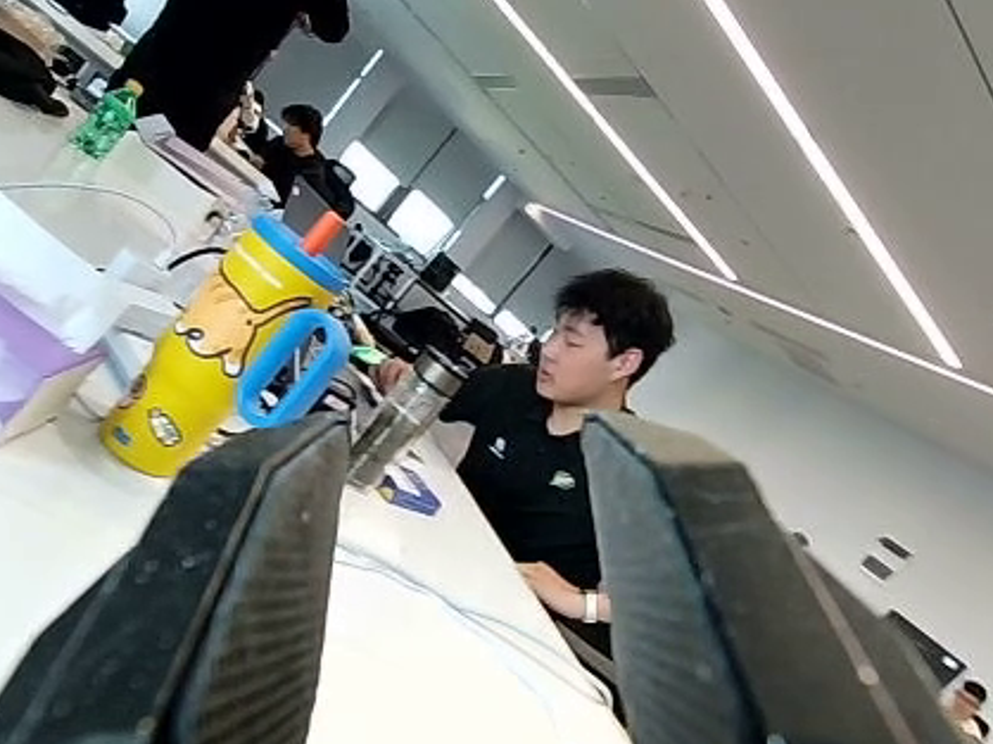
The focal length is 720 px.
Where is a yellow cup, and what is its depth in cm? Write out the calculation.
Pixel: (222, 350)
Edge pixels: (157, 473), (324, 257)
Apparent span = √((324 − 157)² + (473 − 257)²) = 273 px
Actual span ≈ 18.2 cm
Depth = focal length × actual span ÷ apparent span = 720 × 18.2 ÷ 273 = 48.0 cm
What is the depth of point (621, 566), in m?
0.080
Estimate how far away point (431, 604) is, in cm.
63.3
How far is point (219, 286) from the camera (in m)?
0.466
